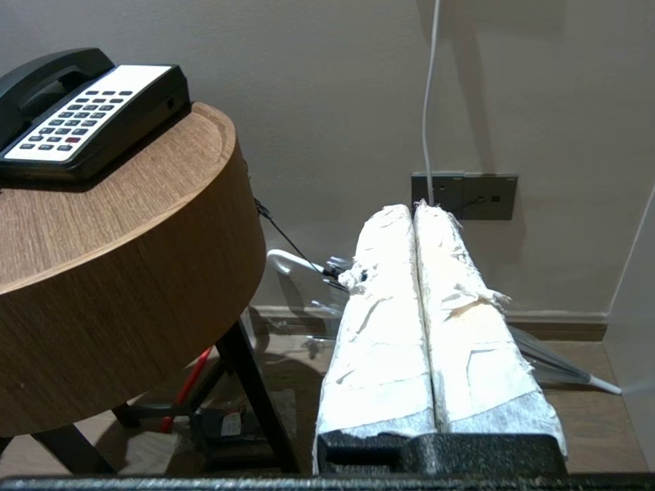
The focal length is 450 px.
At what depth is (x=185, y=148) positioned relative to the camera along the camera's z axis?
501 mm

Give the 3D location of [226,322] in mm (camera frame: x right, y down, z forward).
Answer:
(-102, 80, 471)

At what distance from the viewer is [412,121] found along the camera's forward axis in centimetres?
66.9

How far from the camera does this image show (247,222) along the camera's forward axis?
0.49 m

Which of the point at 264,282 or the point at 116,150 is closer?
the point at 116,150

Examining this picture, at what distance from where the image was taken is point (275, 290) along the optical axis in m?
0.98

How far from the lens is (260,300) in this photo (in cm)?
102.1

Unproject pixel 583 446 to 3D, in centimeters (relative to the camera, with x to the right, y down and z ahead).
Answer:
(44.6, 35.2, 73.0)

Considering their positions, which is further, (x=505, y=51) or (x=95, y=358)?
(x=505, y=51)

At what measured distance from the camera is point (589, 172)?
66.7 centimetres

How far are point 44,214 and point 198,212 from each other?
13.2cm

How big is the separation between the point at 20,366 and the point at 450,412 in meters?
0.39

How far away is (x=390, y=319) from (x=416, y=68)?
23.78 inches

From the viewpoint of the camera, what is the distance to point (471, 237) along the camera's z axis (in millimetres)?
798

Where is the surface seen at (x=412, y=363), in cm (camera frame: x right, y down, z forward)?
(1.4, 2.0, 7.3)

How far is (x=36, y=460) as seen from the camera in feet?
2.93

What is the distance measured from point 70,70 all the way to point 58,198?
7.55 inches

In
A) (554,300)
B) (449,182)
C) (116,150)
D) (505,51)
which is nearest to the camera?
(116,150)

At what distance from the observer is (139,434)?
892mm

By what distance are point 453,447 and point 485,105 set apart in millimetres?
651

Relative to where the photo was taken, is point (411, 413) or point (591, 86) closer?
point (411, 413)

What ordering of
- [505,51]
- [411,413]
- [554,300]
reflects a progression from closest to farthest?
[411,413]
[505,51]
[554,300]

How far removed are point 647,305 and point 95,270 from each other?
780mm
